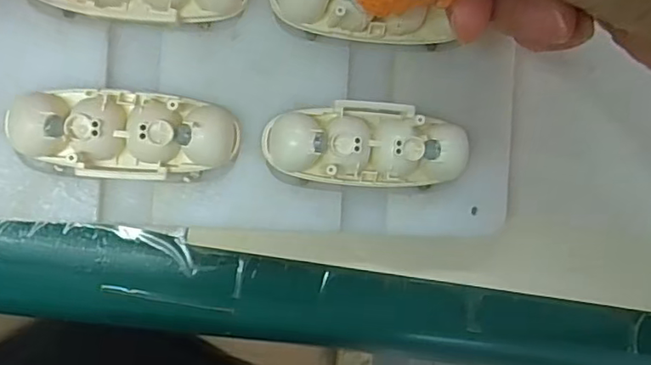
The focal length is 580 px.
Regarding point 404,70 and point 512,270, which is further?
point 512,270

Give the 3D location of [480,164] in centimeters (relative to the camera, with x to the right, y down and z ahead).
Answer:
(5.1, -0.6, 19.2)

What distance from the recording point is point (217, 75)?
0.18 m

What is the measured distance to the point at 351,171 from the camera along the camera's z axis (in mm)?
176

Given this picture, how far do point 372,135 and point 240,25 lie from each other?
53mm

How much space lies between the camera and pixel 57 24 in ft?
0.57

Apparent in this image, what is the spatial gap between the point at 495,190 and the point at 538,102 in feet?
0.15

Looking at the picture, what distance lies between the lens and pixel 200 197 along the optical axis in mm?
178

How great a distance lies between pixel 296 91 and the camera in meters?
0.18

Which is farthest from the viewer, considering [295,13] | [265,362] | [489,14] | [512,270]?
[265,362]

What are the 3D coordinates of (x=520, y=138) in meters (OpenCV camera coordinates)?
(0.072, -0.016, 0.215)

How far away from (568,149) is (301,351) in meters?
0.21

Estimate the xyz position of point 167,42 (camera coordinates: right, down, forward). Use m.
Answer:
(-0.048, -0.042, 0.175)

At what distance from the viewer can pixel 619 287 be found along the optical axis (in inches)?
8.59

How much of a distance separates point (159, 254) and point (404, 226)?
0.273ft

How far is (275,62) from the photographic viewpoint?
0.597ft

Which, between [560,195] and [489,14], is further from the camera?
[560,195]

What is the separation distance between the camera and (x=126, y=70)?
6.98 inches

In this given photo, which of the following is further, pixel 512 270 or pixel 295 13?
pixel 512 270

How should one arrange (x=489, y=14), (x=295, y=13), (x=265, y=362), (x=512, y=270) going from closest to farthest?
1. (x=489, y=14)
2. (x=295, y=13)
3. (x=512, y=270)
4. (x=265, y=362)

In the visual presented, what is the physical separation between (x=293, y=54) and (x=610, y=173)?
129mm

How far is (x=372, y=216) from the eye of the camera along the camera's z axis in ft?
0.62

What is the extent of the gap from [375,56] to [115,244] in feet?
0.35
